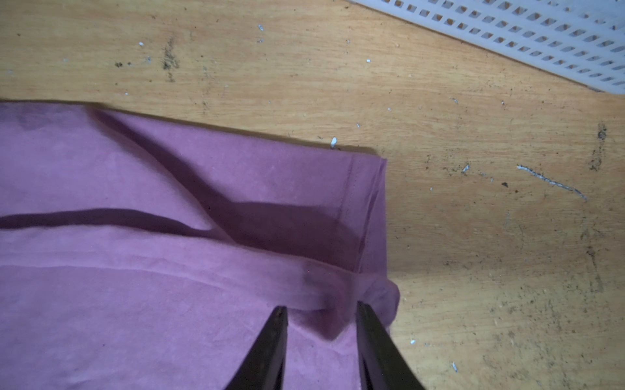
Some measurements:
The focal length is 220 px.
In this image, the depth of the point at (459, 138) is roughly 18.3 cm.
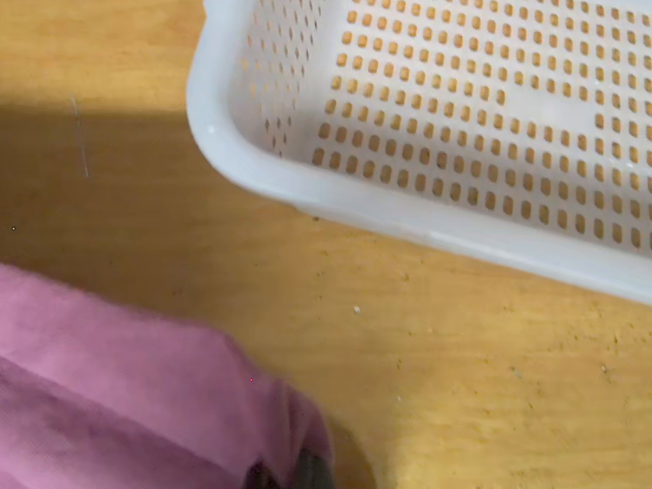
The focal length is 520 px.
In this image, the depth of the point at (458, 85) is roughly 31.3 cm.
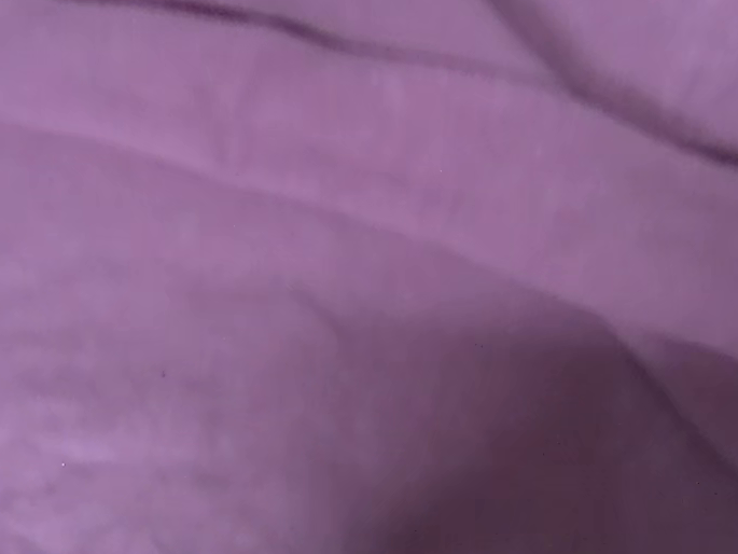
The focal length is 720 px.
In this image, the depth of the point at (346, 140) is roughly 15.5 cm.
